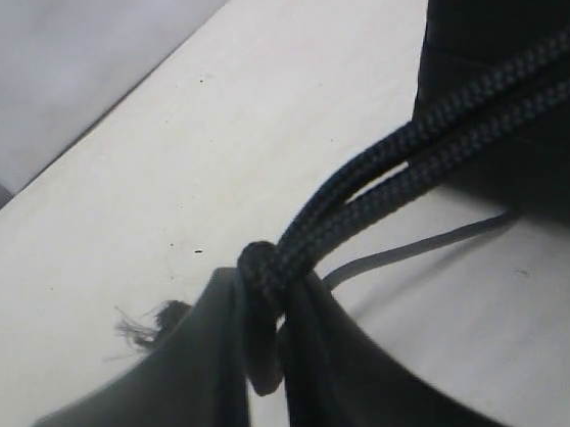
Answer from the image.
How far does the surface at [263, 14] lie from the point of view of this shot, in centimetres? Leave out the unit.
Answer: 42.1
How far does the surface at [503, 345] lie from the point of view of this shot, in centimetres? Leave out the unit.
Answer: 27.5
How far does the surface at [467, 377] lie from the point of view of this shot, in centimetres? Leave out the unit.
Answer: 27.3
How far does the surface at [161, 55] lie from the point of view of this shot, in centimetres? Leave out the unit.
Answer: 41.8
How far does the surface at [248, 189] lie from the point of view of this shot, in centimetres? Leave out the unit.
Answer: 35.3
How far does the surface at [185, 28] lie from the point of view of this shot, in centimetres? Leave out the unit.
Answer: 42.0
